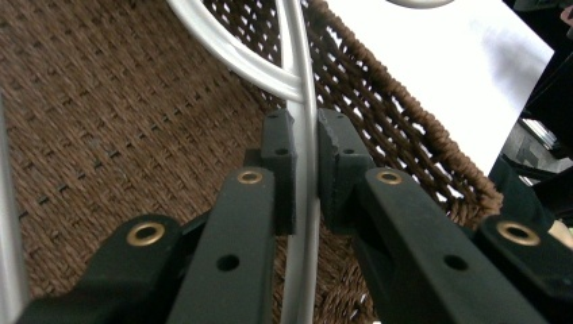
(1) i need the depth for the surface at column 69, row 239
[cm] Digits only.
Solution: 18.5
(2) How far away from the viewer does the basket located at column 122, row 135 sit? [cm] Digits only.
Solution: 21.5
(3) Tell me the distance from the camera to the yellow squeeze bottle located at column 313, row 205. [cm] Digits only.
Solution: Not in frame
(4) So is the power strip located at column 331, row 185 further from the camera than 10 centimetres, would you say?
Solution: Can't see any power strip
